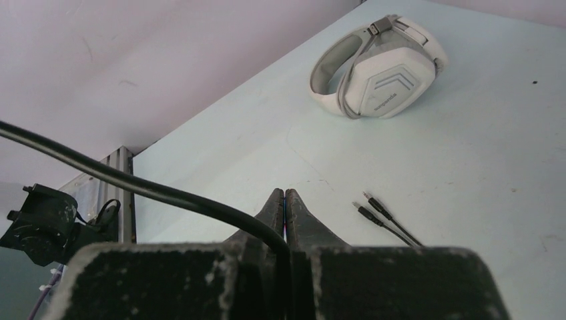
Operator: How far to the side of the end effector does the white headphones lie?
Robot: 137 mm to the right
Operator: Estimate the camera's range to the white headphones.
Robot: approximately 351 mm
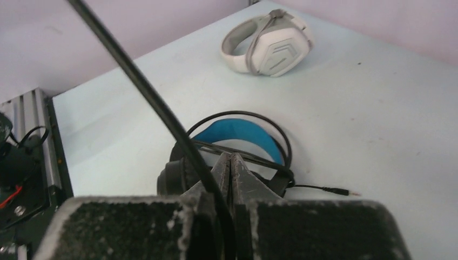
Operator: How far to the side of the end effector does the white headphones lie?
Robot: 98 mm to the right
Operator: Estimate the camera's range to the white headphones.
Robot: approximately 438 mm
